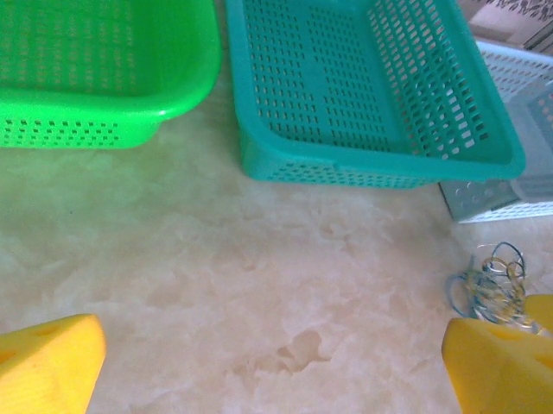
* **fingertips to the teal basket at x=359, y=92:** 37 centimeters
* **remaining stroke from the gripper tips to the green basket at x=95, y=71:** 24 centimeters
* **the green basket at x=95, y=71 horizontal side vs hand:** left
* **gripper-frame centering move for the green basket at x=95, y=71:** left by 15 centimeters / up by 5 centimeters
